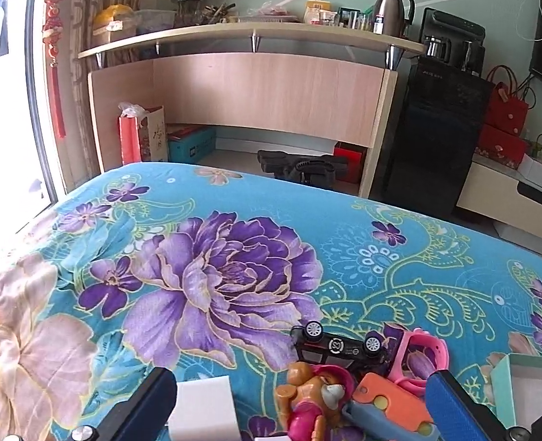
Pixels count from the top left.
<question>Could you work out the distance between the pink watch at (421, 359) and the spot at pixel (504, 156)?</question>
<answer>55.9 inches or so.</answer>
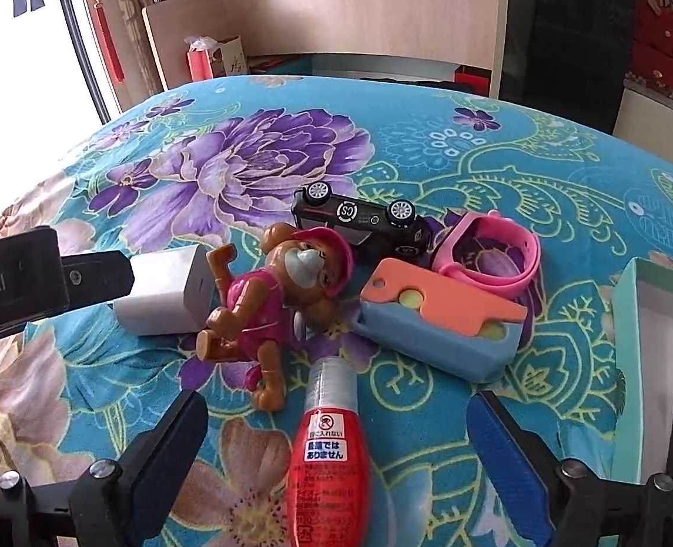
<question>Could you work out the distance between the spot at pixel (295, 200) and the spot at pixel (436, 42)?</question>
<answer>51.6 inches or so.</answer>
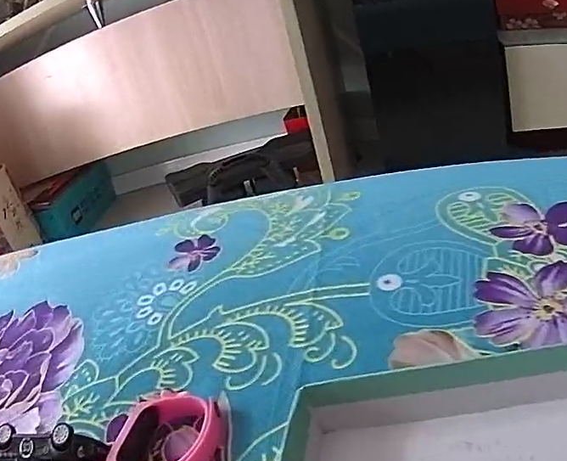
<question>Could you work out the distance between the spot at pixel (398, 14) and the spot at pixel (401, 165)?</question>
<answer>15.1 inches or so.</answer>
